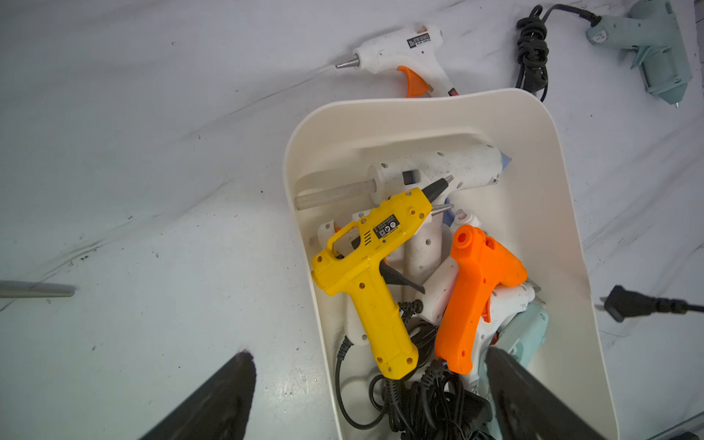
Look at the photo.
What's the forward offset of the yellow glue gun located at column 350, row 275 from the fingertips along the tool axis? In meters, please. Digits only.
0.089
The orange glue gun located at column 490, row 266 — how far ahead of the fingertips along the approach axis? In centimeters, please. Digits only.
10.8
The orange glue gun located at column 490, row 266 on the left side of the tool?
Nope.
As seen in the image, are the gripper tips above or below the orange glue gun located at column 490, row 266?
Below.
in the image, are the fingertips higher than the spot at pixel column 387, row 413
Yep.
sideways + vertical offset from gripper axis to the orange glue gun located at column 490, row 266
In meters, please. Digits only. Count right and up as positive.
[0.108, -0.039]
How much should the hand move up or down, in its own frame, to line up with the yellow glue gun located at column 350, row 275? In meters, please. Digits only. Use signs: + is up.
-0.034
